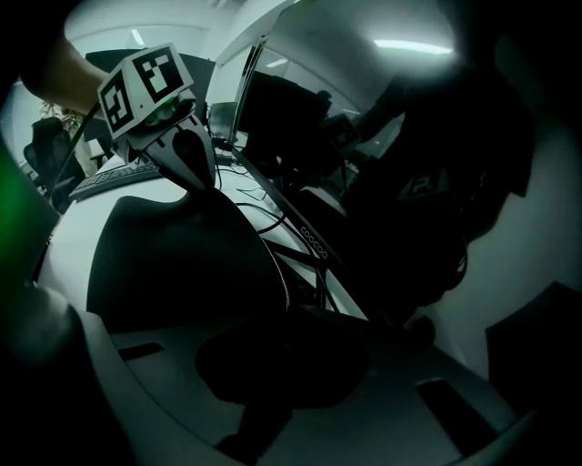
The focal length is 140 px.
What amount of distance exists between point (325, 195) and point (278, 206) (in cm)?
7.8

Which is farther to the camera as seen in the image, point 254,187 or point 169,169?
point 254,187

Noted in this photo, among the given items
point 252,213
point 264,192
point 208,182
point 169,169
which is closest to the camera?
point 169,169

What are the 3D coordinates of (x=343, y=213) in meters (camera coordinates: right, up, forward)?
(0.046, 0.019, 0.112)

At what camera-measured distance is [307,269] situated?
9.51 inches

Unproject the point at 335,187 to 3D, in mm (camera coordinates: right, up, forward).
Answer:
(41, 43, 115)

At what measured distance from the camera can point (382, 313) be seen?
0.094 metres

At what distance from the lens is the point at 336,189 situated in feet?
0.376

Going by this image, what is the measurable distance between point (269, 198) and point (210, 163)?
234mm

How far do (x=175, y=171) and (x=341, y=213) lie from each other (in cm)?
18.9

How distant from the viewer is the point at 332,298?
0.695ft

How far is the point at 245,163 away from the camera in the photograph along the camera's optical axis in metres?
0.240

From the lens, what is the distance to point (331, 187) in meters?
0.117

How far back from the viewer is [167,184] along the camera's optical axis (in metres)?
0.298

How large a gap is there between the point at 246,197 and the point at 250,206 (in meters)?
0.047

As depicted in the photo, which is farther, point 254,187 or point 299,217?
point 254,187

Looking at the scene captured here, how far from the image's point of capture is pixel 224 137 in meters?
0.631
